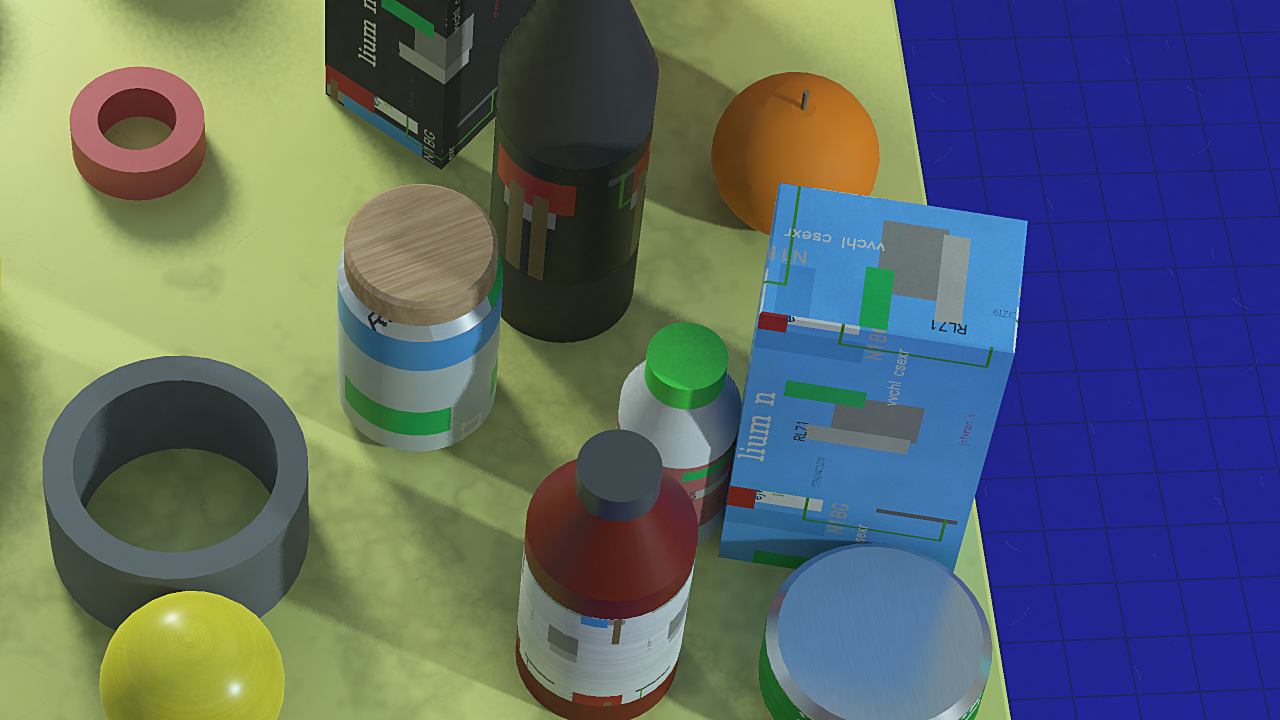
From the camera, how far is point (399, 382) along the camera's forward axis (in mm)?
1343

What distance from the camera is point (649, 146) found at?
135.2 centimetres

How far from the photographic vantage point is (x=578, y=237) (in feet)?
4.474

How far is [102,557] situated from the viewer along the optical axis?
1.297m

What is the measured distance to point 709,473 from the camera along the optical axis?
1.330 metres

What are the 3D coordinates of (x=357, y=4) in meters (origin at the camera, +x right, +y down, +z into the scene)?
(-0.113, -0.142, 1.420)

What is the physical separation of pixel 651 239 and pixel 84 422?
0.845ft

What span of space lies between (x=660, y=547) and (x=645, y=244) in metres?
0.233

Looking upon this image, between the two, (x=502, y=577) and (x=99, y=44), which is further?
(x=99, y=44)

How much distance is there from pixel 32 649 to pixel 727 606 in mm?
263

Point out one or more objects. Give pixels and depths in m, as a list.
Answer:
- bottle [605,581]: 1.248 m
- box [871,376]: 1.256 m

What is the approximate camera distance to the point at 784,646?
131.1cm

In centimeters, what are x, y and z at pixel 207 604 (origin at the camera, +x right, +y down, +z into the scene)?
(-15.5, 8.8, 127.3)

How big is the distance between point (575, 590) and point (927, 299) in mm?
161

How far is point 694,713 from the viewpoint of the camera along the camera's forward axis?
1332 millimetres

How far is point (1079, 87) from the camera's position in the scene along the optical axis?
2.464 metres

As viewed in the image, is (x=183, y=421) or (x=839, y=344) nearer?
(x=839, y=344)
